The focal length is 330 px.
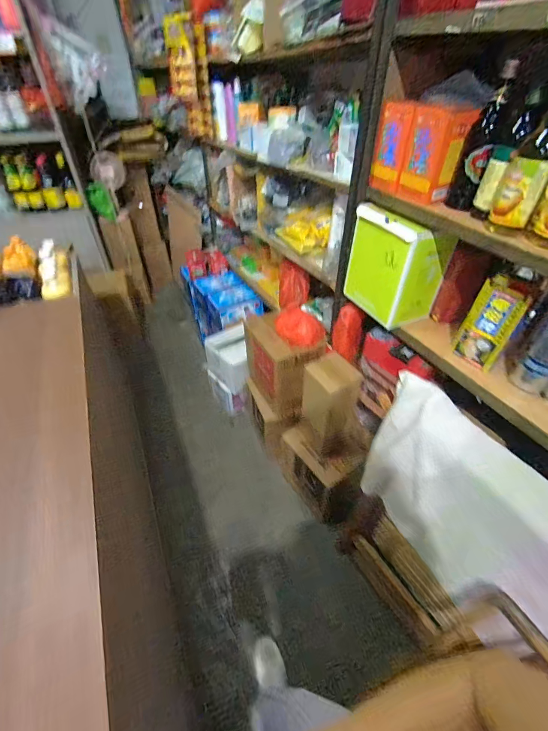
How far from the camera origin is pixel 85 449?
0.651 m

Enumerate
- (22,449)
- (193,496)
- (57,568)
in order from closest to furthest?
(57,568) → (22,449) → (193,496)

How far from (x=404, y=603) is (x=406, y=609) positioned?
1.7cm

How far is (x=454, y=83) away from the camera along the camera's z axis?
30.30 inches

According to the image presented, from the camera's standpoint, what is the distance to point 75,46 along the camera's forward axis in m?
1.723

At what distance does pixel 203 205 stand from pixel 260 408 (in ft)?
4.890

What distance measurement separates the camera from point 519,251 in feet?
2.105

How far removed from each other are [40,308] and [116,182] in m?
1.617

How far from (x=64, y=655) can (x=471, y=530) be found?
79.4 centimetres

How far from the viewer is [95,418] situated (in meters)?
1.415

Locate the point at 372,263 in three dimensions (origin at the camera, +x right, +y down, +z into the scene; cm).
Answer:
(26.9, -27.8, 90.3)

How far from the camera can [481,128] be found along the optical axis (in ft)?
2.207

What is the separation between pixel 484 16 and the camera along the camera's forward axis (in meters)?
0.553

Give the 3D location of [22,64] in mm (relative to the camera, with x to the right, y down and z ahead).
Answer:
(-1225, -1465, 1620)

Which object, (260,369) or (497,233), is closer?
(497,233)

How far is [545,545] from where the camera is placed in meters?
0.651

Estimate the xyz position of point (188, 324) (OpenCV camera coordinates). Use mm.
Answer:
(-723, -345, 2797)

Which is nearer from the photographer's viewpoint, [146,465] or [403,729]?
[403,729]

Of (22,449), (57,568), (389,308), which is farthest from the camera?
(389,308)

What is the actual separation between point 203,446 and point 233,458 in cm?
15.1

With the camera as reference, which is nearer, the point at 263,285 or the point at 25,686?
the point at 25,686

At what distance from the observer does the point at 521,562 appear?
68.2 centimetres

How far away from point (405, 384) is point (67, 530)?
79.0 cm
